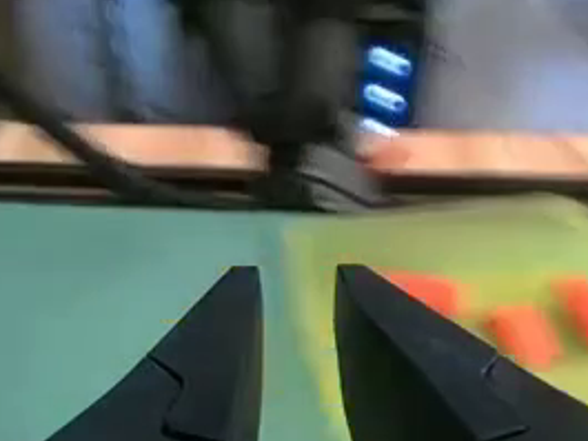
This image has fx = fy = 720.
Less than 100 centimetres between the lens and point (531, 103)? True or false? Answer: False
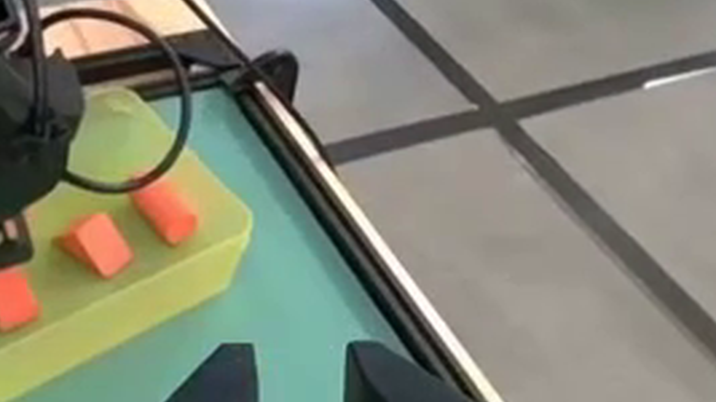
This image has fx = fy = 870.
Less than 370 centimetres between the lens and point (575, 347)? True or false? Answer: True
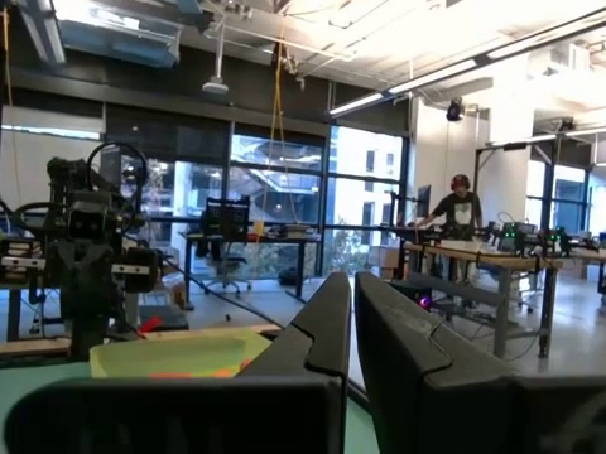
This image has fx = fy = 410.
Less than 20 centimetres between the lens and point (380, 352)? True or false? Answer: True
